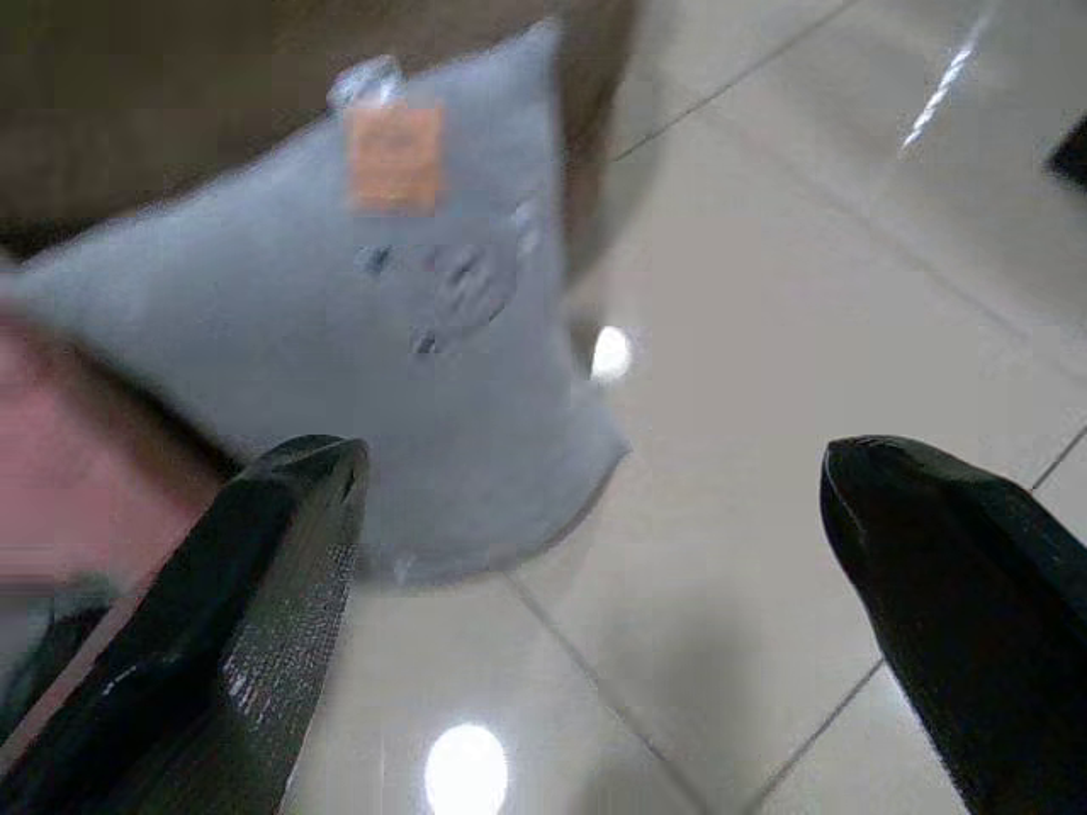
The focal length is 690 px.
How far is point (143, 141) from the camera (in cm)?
35.1
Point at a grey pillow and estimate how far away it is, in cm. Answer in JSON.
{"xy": [284, 313], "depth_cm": 33.4}
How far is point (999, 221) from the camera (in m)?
0.811
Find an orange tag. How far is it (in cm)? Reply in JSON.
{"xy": [394, 143], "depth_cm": 32.4}
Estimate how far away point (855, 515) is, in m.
0.096
